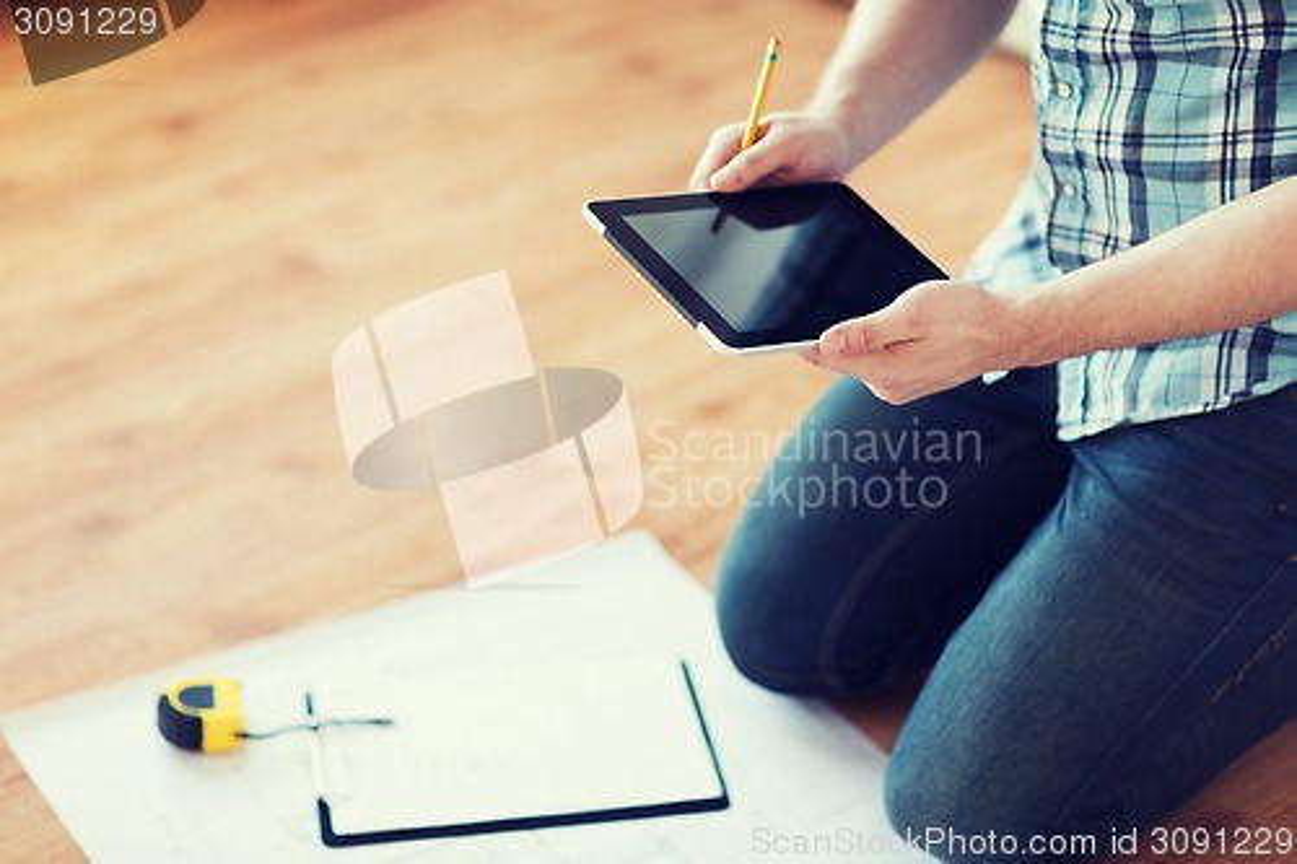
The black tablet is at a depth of 2.04 m.
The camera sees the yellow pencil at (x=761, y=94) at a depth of 2.07 m.
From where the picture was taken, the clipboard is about 2.18 m away.
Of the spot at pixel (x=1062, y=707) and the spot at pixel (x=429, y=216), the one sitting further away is the spot at pixel (x=429, y=216).
